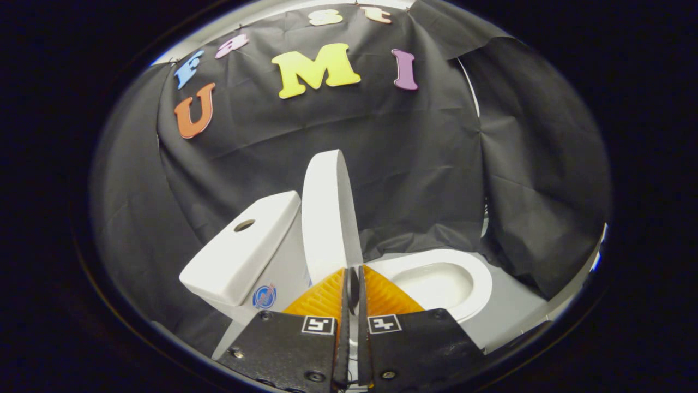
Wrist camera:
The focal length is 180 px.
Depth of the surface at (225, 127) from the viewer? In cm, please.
Approximately 66.4 cm.
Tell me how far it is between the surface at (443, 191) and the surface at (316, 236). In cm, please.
Approximately 108.0 cm.
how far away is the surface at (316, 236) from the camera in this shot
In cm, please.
Approximately 14.5 cm.
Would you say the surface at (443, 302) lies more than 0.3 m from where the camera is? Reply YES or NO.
YES.
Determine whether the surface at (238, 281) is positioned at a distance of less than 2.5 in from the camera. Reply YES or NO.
NO.
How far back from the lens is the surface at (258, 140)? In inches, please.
Approximately 29.6 in.
